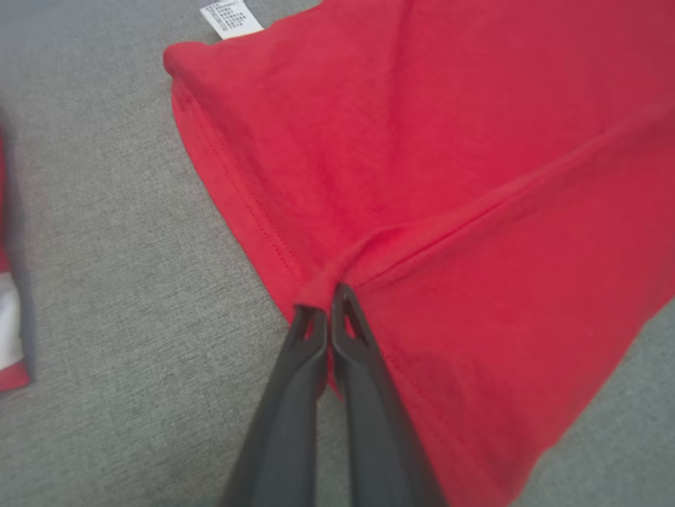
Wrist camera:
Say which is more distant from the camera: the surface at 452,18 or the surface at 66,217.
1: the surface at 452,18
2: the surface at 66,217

1

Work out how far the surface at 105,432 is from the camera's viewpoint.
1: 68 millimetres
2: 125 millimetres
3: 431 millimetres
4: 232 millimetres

2

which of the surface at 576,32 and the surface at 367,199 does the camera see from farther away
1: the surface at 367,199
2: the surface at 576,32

2

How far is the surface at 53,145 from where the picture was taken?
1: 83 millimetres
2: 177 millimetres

2

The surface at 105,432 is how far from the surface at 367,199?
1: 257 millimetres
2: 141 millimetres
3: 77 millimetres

2

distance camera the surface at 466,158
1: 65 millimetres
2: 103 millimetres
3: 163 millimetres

3

